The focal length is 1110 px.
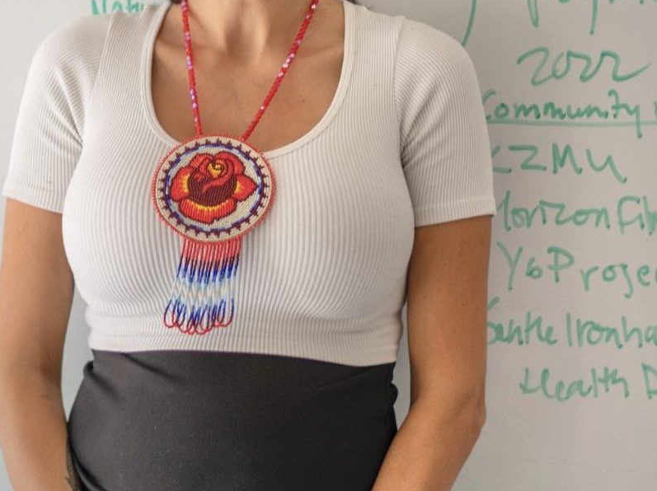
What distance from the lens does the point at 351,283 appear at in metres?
1.22

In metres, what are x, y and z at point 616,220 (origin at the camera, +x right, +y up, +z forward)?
(0.38, 0.04, 1.55)

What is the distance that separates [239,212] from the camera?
47.4 inches

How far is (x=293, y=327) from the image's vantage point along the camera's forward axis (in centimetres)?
123

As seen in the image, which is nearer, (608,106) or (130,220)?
(130,220)

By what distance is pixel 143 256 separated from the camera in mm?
1213

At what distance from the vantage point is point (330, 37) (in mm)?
1346

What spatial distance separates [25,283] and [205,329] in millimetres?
250

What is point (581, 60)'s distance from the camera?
1530 mm

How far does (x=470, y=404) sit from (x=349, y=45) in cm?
43

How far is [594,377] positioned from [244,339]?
1.89ft

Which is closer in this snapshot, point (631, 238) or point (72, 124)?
point (72, 124)

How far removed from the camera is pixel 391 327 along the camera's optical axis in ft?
4.30

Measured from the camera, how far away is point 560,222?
1.55 m

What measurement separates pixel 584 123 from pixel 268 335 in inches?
22.9

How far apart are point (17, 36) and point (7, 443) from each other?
1.88 feet

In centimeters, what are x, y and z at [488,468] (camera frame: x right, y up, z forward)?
(21, -30, 156)

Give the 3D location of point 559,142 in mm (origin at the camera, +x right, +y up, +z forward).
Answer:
(310, 140, 1541)

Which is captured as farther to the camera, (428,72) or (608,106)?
(608,106)

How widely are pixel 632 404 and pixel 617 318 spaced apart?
0.39 ft

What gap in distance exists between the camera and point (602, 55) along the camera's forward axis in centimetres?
153
